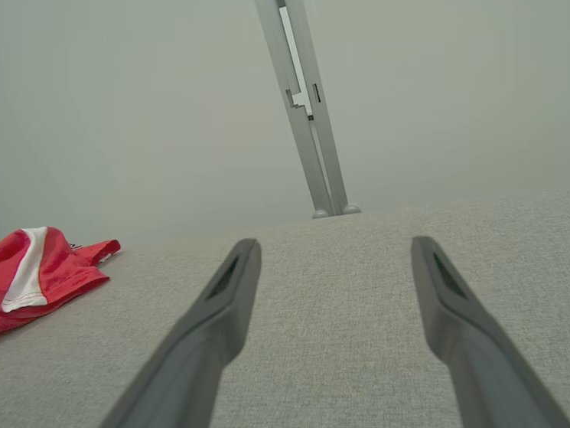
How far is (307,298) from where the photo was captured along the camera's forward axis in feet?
1.101

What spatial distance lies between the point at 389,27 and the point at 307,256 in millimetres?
459

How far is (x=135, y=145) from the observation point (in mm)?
868

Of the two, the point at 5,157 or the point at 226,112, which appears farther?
the point at 5,157

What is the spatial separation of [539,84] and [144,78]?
2.436 feet

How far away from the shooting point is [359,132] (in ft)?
2.399

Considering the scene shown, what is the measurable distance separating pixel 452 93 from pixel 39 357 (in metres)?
0.700

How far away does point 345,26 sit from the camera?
656 millimetres

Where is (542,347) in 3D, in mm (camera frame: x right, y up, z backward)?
(164, -85, -225)

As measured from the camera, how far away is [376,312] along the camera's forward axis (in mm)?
295

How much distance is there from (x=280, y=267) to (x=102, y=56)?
2.137ft

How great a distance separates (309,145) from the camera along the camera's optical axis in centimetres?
77.1

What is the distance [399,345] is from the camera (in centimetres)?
25.9

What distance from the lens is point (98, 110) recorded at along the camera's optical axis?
85.2 cm

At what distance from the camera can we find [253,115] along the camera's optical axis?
77.1cm

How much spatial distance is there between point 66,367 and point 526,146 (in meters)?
0.758

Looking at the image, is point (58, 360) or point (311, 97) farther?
point (311, 97)

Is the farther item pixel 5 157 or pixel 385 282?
pixel 5 157

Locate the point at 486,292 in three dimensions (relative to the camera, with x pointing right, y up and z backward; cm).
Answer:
(15.7, -6.1, -28.1)

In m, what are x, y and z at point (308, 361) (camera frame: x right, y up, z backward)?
(0.018, -0.107, -0.272)

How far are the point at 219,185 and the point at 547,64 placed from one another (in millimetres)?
669

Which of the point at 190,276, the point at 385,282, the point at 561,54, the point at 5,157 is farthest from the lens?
the point at 5,157

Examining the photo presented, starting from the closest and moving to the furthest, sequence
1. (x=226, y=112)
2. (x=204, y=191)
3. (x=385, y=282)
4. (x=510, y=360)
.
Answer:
(x=510, y=360), (x=385, y=282), (x=226, y=112), (x=204, y=191)
